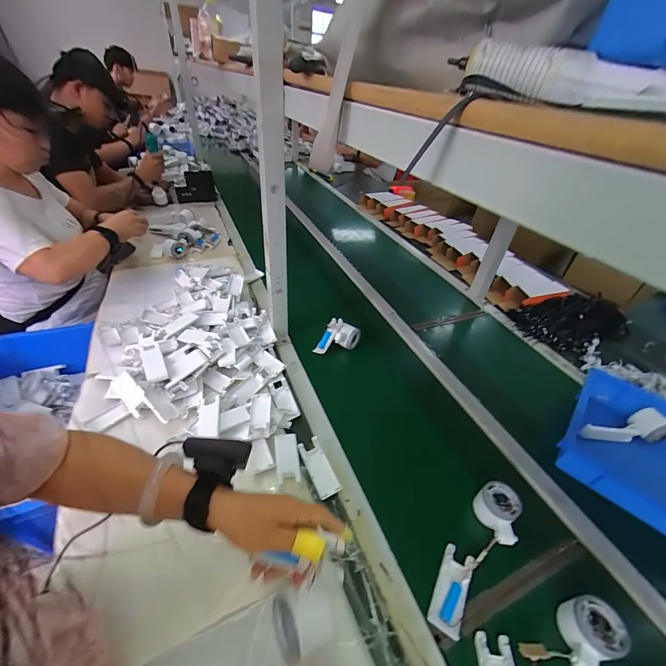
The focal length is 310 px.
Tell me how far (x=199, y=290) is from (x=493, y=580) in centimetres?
90.6

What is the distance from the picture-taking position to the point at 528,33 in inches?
11.57

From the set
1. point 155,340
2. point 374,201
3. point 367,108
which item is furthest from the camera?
point 374,201

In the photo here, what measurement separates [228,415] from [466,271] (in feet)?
3.349

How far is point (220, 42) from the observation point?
0.878m

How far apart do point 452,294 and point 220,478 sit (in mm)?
1032

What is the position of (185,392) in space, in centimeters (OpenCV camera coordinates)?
(-30.4, 12.2, 63.8)

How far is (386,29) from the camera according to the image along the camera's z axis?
1.079 feet

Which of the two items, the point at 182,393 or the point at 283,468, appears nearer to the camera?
the point at 283,468

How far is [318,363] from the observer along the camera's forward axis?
832 mm

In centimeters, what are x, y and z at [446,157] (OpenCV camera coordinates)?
(8.7, -13.4, 23.7)

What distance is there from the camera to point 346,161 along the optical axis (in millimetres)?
2223

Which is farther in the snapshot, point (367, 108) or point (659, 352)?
point (659, 352)

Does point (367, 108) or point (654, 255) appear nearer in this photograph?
point (654, 255)

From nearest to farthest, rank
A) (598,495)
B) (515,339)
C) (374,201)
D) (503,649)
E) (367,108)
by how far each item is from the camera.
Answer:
(367,108), (503,649), (598,495), (515,339), (374,201)

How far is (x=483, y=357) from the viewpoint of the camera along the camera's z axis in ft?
2.919

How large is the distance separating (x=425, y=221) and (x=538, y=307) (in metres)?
0.696

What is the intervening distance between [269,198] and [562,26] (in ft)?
1.474

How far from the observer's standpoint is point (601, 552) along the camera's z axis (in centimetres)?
49.2

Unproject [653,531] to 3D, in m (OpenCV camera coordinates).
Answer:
(0.542, 0.335, 0.524)

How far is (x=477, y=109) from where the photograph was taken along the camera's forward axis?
204 millimetres

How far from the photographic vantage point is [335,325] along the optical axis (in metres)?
0.791

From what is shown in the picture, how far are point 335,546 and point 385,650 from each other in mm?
204
